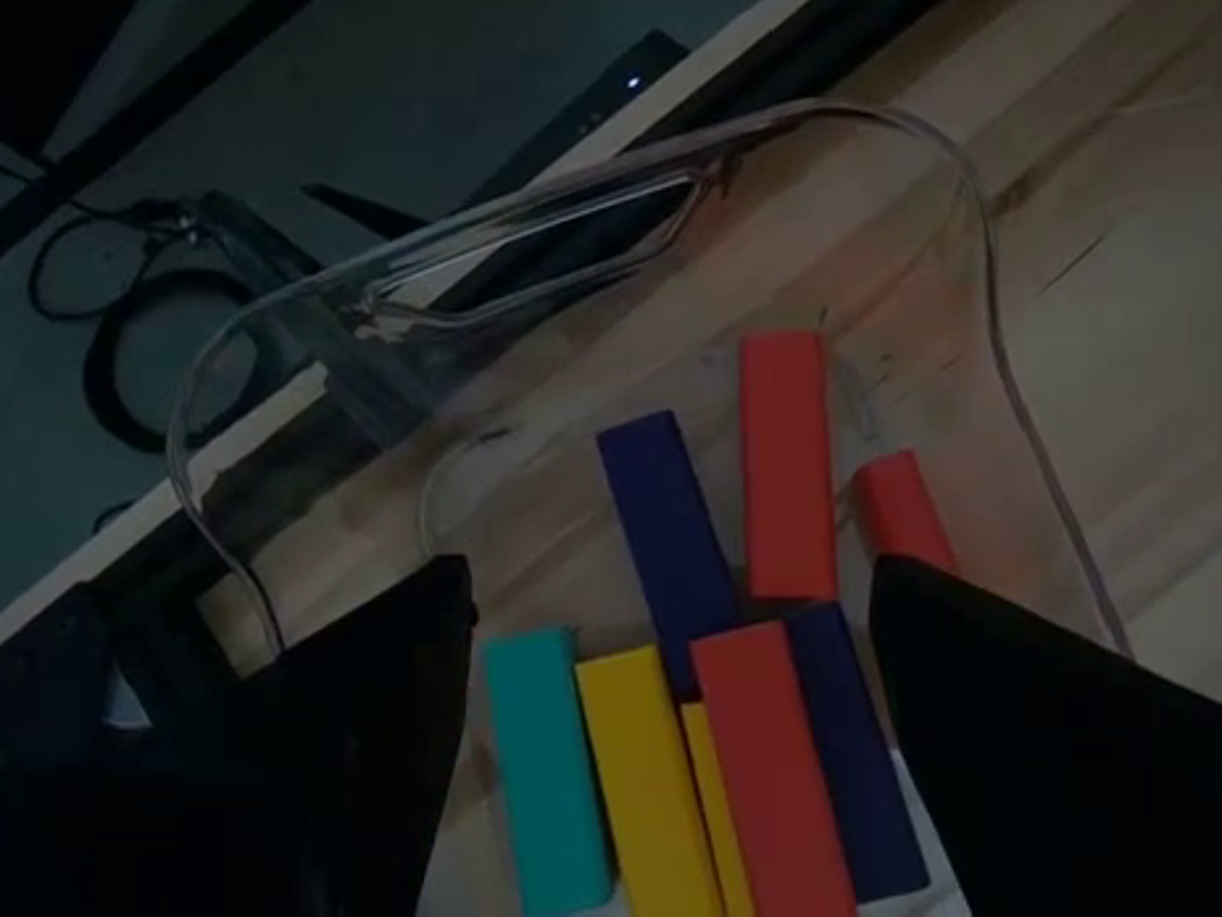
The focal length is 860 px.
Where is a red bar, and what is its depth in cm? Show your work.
Pixel: (780, 359)
Opposite edges: (781, 332), (792, 598)
Apparent size = sqrt((792 - 781)^2 + (598 - 332)^2) = 266 px
Real size: about 7.5 cm
Distance from the camera = focal length * real size / apparent size = 860 * 7.5 / 266 = 24.2 cm
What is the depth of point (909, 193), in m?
0.265
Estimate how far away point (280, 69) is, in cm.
130.7
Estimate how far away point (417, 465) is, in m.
0.275
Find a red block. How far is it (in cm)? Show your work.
Pixel: (746, 670)
Opposite edges: (728, 789), (817, 767)
Apparent size = sqrt((817 - 728)^2 + (789 - 767)^2) = 92 px
Real size: about 2.3 cm
Distance from the camera = focal length * real size / apparent size = 860 * 2.3 / 92 = 21.5 cm
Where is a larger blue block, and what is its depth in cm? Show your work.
Pixel: (683, 565)
Opposite edges: (636, 567), (717, 543)
Apparent size = sqrt((717 - 636)^2 + (567 - 543)^2) = 84 px
Real size: about 2.4 cm
Distance from the camera = focal length * real size / apparent size = 860 * 2.4 / 84 = 24.6 cm
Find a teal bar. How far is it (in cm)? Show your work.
Pixel: (564, 876)
Opposite edges: (501, 781), (592, 765)
Apparent size = sqrt((592 - 501)^2 + (781 - 765)^2) = 92 px
Real size: about 2.6 cm
Distance from the camera = focal length * real size / apparent size = 860 * 2.6 / 92 = 24.3 cm
